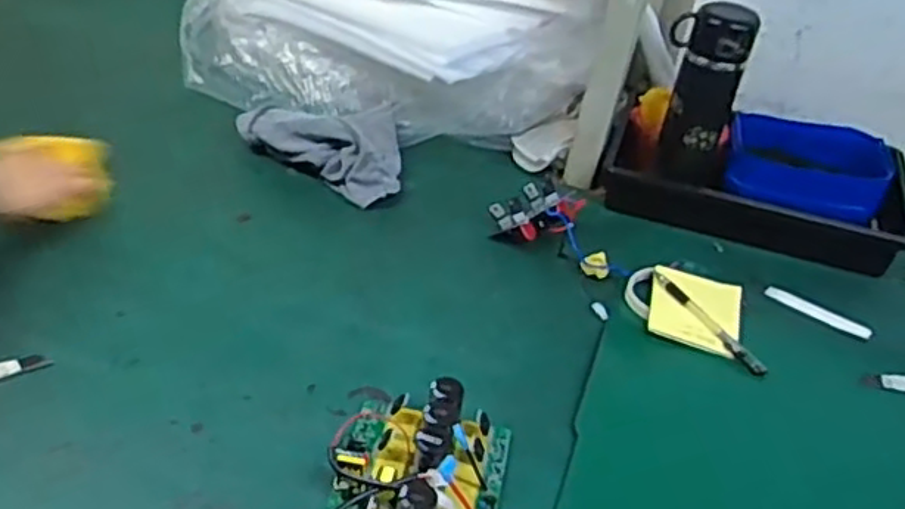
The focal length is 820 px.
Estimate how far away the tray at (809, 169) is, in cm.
104.1
